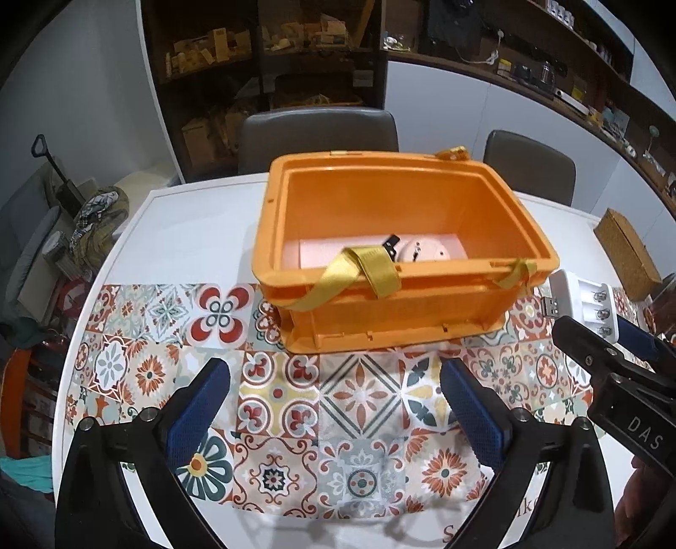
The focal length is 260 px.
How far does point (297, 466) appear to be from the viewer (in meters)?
0.222

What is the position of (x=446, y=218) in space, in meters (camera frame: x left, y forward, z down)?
(-0.171, 0.363, -0.105)

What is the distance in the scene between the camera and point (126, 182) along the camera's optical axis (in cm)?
107.5

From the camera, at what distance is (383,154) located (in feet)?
0.939

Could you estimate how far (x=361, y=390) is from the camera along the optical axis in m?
0.271

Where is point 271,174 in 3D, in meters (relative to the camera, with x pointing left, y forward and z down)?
(0.070, 0.259, -0.123)

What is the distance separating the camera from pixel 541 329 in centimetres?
30.5

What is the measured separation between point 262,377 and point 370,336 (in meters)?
0.134

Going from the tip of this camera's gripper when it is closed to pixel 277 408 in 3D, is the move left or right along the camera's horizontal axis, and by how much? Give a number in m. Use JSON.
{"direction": "left", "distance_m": 0.063}

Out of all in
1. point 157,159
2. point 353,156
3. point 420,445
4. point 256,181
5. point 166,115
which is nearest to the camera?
point 420,445

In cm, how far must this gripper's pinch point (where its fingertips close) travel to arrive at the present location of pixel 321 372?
16.6

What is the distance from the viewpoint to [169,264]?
0.378 m

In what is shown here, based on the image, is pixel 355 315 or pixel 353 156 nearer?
pixel 355 315

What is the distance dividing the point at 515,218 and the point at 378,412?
0.274 m

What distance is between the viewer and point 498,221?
277mm

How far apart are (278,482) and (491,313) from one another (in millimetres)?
309

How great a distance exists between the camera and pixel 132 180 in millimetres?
1070

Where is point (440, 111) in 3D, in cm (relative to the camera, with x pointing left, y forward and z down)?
(-37.0, 70.7, -62.1)

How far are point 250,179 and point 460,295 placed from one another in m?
0.480

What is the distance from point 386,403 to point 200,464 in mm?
225

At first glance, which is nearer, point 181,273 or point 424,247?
point 424,247

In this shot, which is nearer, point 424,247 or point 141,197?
point 424,247

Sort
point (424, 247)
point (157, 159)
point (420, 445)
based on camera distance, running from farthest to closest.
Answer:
point (157, 159), point (424, 247), point (420, 445)

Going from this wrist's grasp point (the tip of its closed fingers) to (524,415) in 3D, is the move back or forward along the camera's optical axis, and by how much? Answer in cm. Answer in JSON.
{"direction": "back", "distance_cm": 6.7}

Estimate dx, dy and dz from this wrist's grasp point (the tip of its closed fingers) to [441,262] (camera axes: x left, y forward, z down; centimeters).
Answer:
(-8.2, 5.6, -5.4)

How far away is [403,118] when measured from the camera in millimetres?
743

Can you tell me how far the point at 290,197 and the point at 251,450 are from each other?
0.939 feet
